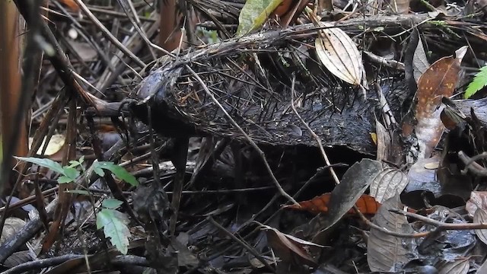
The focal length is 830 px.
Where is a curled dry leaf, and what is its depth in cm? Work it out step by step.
Location: (432, 100)
Edge pixels: (418, 157), (461, 47)
Size in the image = √((461 − 418)² + (157 − 47)²) = 118 px
Real size ≈ 17.0 cm
Depth = focal length × real size / size in the image = 830 × 17.0 / 118 = 119.6 cm
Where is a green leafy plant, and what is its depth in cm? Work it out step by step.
Location: (108, 205)
Edge pixels: (32, 157), (129, 236)
Size in the image = √((129 − 32)² + (236 − 157)²) = 125 px
Real size ≈ 14.7 cm
Depth = focal length × real size / size in the image = 830 × 14.7 / 125 = 97.6 cm
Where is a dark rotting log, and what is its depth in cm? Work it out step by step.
Location: (262, 97)
Edge pixels: (139, 85), (399, 108)
Size in the image = √((399 − 139)² + (108 − 85)²) = 261 px
Real size ≈ 36.4 cm
Depth = focal length × real size / size in the image = 830 × 36.4 / 261 = 115.8 cm
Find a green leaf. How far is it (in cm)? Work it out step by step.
Location: (43, 163)
Edge pixels: (14, 156), (63, 170)
Size in the image = √((63 − 14)² + (170 − 156)²) = 51 px
Real size ≈ 6.2 cm
Depth = focal length × real size / size in the image = 830 × 6.2 / 51 = 100.9 cm
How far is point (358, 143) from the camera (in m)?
1.16
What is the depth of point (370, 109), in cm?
122.0
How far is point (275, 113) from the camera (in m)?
1.18
